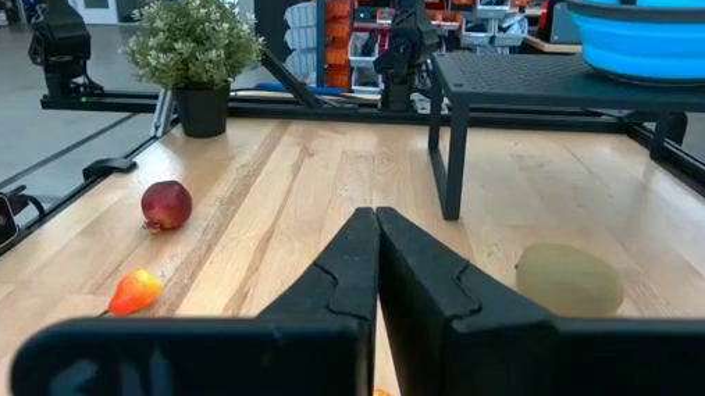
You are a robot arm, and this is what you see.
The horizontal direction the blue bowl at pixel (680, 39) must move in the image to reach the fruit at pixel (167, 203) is left.
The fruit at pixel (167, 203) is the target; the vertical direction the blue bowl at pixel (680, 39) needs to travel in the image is down.
